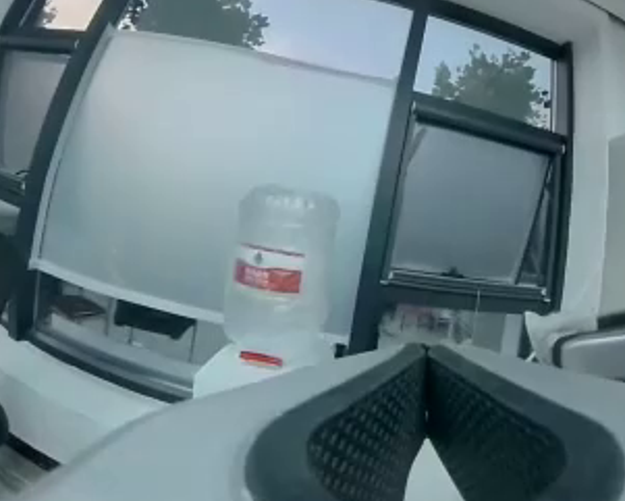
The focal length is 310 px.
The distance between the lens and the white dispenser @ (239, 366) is 85.9 cm.
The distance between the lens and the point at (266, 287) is 79.3 cm.
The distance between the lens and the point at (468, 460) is 7.9 cm.
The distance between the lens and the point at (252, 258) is 80.6 cm.
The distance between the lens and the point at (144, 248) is 146.8 cm.
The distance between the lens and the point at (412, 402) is 10.1 cm.
